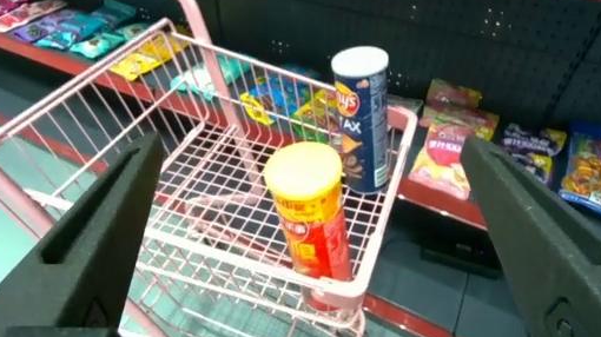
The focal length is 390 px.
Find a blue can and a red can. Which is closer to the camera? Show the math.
Blue can: pixel (364, 117), depth: about 49.3 cm
Red can: pixel (310, 223), depth: about 34.6 cm
Compare the depths: 34.6 < 49.3
Closer: red can
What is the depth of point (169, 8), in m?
1.17
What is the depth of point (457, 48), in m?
0.83
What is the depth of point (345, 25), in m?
0.92
